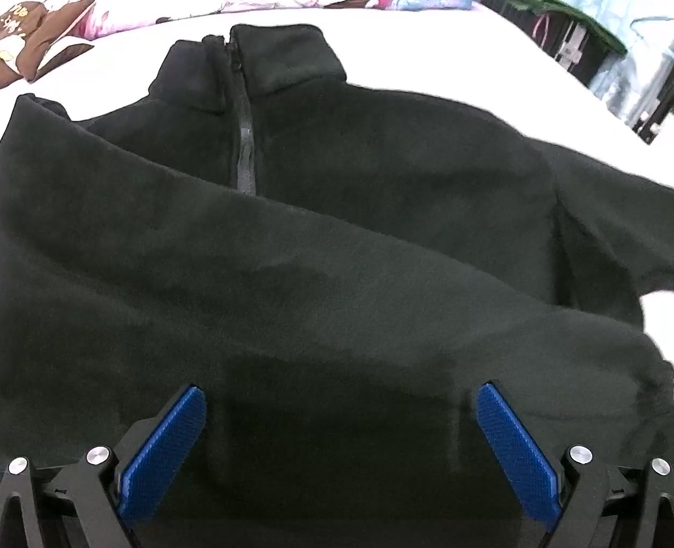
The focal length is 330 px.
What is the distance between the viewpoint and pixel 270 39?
0.766 feet

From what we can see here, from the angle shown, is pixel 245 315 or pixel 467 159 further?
pixel 467 159

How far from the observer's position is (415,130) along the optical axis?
0.23m

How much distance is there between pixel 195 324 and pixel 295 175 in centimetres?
13.0

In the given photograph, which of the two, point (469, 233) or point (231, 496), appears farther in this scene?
point (469, 233)

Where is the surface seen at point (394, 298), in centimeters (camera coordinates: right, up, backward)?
(2.8, -1.2, -16.1)

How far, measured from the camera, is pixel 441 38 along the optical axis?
47.9 centimetres

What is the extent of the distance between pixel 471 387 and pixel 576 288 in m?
0.14

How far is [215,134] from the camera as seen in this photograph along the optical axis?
0.813 ft

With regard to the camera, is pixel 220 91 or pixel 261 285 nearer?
pixel 261 285

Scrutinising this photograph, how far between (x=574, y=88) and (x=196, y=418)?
0.73m

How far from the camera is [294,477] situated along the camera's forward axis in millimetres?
118

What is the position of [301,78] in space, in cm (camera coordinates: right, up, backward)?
(-3.1, 17.2, -25.6)

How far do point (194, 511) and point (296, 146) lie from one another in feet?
0.78

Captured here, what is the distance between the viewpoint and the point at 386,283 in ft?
0.54

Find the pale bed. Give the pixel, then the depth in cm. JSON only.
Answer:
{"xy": [451, 48], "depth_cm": 45.5}

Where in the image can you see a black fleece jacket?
(344, 227)

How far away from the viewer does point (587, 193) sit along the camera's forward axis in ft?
0.76

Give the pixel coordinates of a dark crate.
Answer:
(559, 37)

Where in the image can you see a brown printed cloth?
(21, 48)

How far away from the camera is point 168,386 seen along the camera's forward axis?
132 mm
